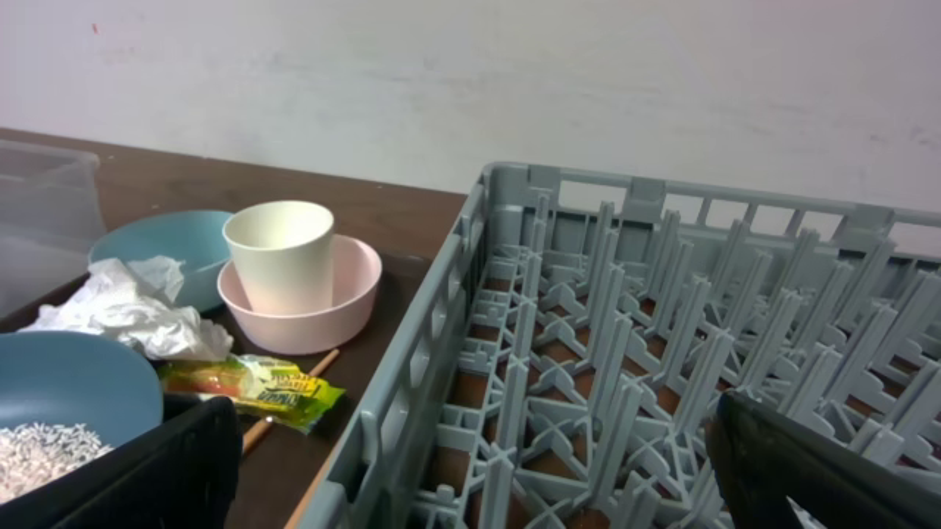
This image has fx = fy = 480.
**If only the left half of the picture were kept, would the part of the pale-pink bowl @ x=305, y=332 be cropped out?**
no

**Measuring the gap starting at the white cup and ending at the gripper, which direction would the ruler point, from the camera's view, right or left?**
right

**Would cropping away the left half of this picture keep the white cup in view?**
no

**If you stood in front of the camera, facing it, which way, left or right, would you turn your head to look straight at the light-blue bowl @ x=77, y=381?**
right

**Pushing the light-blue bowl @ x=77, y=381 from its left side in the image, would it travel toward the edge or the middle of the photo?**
the middle

